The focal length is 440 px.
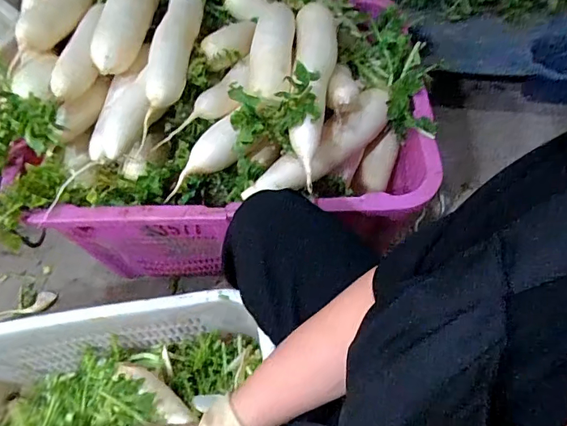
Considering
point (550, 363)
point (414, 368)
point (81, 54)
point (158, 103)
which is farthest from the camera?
point (81, 54)

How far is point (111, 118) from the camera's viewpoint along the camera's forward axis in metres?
0.653

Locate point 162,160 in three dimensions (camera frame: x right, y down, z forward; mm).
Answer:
(-185, -79, 678)

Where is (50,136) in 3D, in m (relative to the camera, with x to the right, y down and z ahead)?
(-0.334, -0.109, 0.640)

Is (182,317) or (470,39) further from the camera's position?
(470,39)

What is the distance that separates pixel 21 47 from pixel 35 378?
1.836ft

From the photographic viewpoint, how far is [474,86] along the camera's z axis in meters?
1.088

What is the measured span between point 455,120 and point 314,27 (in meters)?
0.605

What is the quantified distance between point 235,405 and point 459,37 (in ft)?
3.434

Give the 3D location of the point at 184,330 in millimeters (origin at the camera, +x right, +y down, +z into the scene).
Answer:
(-167, 198, 740)

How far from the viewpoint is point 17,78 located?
656 mm

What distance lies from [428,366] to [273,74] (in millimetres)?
486

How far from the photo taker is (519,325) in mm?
226

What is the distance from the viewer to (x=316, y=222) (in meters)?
0.578

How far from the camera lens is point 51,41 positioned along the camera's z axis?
72.0 cm

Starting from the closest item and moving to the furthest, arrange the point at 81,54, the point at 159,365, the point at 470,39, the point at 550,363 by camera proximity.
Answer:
the point at 550,363, the point at 81,54, the point at 159,365, the point at 470,39

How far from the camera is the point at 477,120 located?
45.42 inches

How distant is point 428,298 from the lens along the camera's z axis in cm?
29.8

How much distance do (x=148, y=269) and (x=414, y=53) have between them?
64.0cm

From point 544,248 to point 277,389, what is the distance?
0.260 metres

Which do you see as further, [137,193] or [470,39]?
[470,39]

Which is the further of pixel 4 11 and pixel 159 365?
pixel 4 11

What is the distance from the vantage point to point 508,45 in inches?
42.26
